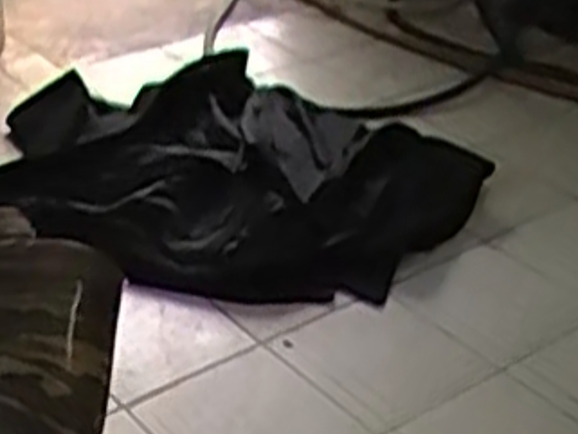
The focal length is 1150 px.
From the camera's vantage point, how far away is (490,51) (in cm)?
223.8

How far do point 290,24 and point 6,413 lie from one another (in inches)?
52.19

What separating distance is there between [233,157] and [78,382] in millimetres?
596

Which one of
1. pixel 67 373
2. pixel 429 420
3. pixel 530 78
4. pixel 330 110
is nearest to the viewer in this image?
pixel 67 373

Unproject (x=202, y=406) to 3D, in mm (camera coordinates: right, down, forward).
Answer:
(-97, 213, 1298)

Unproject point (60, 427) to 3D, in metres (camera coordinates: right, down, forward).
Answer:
(-0.212, 0.195, 1.063)

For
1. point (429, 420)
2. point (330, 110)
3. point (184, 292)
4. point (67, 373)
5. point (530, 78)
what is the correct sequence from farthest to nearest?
point (530, 78), point (330, 110), point (184, 292), point (429, 420), point (67, 373)

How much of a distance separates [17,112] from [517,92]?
91.7cm

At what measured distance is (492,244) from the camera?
1.677 metres

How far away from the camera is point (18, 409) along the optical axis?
3.476 ft

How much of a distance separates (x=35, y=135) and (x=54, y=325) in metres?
0.736

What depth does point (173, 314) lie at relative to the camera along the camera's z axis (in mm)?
1443

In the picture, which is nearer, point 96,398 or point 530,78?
point 96,398

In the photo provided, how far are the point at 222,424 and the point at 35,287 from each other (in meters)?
0.275

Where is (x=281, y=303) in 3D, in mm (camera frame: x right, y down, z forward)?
(-9, 108, 1454)

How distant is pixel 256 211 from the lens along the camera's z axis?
1.559m

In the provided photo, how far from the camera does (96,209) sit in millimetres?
1588

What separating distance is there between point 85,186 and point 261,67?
538 millimetres

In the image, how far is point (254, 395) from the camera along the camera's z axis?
1.326 metres

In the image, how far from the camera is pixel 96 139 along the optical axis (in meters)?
1.752

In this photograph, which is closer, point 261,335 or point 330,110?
point 261,335

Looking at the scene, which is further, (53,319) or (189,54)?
(189,54)

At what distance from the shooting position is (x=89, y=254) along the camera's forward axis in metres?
1.177
